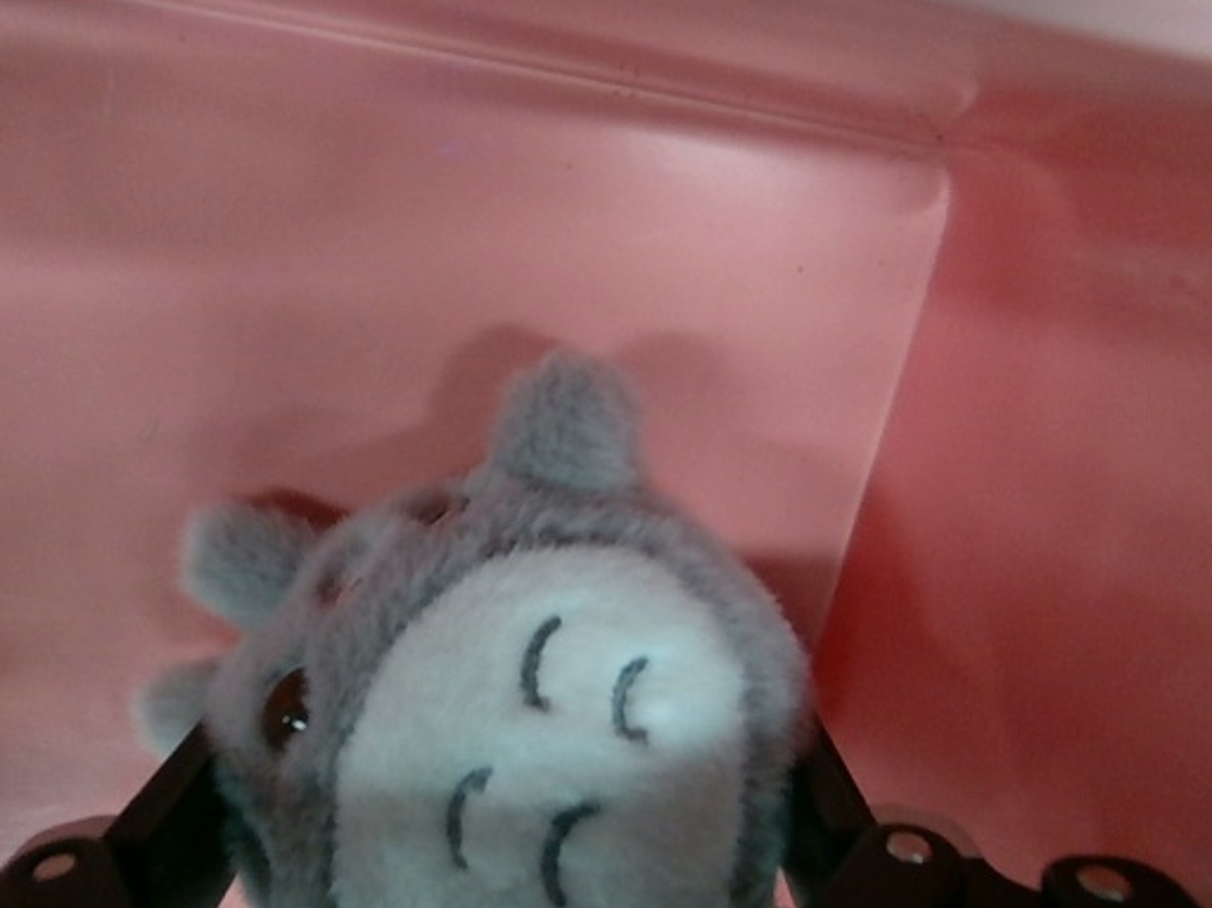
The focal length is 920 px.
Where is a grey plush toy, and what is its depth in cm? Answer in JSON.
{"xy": [506, 714], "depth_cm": 11.9}
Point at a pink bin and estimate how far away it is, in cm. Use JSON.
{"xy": [231, 141], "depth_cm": 14.1}
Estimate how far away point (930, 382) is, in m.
0.152
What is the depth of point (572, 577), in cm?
12.4
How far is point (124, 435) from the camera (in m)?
0.155
